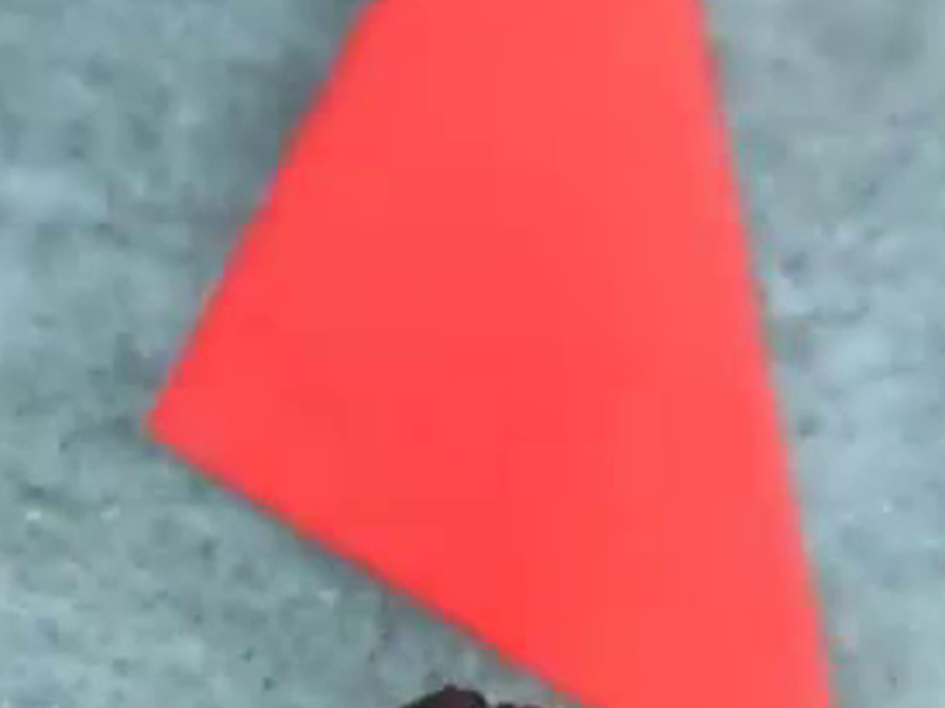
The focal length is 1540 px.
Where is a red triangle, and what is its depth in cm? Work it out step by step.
Position in the image: (472, 359)
Endpoints: (194, 334), (742, 232)
Span in pixels = sqrt((742 - 194)^2 + (334 - 232)^2) = 557 px
Real span ≈ 4.2 cm
Depth = focal length * real span / span in pixels = 1540 * 4.2 / 557 = 11.6 cm
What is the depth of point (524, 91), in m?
0.11
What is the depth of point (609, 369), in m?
0.12
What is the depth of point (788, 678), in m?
0.13
